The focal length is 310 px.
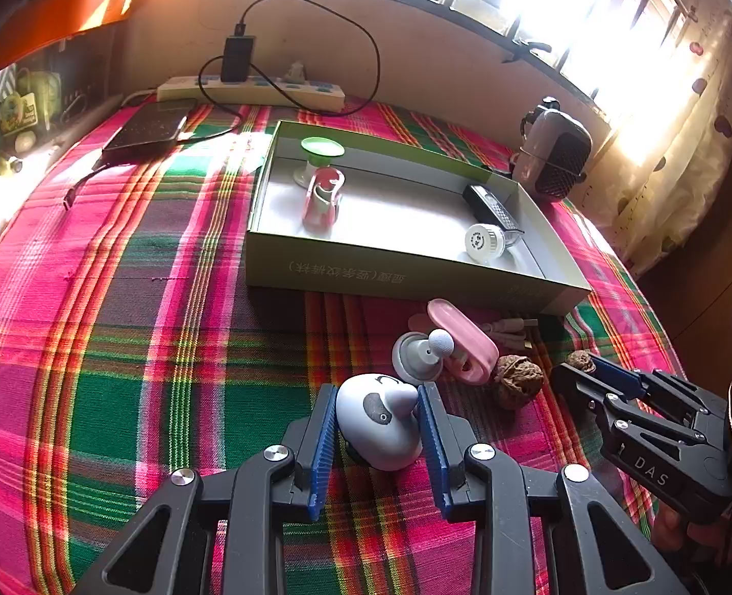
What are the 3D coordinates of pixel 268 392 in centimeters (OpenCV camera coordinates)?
(-4.1, 3.9, 12.3)

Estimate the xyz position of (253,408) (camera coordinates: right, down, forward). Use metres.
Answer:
(-0.046, 0.045, 0.117)

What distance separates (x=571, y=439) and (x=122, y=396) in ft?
0.787

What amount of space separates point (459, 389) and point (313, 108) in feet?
1.236

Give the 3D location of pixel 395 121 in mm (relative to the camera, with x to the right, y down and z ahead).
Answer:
(42, -263, 417)

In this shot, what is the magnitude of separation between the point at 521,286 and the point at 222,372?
0.568 ft

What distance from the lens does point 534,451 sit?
0.137 metres

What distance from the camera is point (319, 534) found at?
0.300 feet

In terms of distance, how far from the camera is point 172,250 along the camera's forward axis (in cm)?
15.4

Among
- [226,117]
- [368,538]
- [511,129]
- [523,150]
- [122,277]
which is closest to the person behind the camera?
[368,538]

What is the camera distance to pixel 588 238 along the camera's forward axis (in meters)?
0.383

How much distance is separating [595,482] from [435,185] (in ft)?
0.896

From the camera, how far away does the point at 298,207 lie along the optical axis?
20.3cm

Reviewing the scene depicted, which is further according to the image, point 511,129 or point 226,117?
point 511,129

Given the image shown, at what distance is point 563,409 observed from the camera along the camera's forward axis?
6.35 inches

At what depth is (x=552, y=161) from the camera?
12.70 inches

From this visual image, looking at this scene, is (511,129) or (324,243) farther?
(511,129)

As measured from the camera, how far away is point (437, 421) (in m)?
0.090

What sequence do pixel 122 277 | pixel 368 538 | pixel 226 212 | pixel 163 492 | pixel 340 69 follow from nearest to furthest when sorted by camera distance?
pixel 163 492
pixel 368 538
pixel 122 277
pixel 226 212
pixel 340 69

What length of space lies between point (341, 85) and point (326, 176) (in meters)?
0.358

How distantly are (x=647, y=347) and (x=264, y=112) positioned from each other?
526 mm

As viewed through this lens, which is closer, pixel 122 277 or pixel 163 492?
pixel 163 492

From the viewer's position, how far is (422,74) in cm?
44.1
